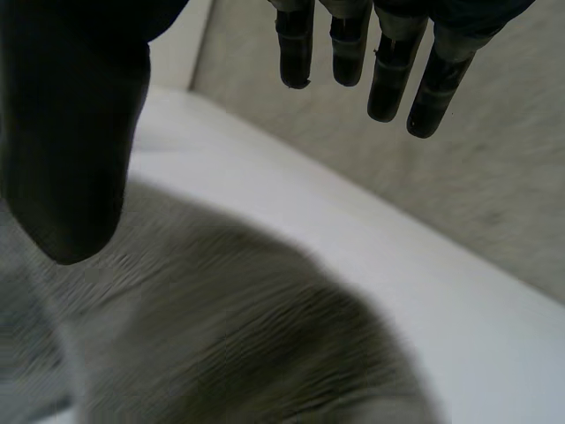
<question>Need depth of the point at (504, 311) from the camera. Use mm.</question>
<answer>approximately 481 millimetres</answer>
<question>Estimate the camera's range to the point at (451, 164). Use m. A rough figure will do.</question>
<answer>approximately 0.61 metres</answer>
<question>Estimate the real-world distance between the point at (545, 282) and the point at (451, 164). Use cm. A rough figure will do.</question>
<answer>approximately 24 centimetres</answer>
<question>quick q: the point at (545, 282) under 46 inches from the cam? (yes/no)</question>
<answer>yes</answer>
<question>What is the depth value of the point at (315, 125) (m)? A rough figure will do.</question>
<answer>approximately 0.75 metres</answer>
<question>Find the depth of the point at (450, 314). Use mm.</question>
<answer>approximately 433 millimetres</answer>
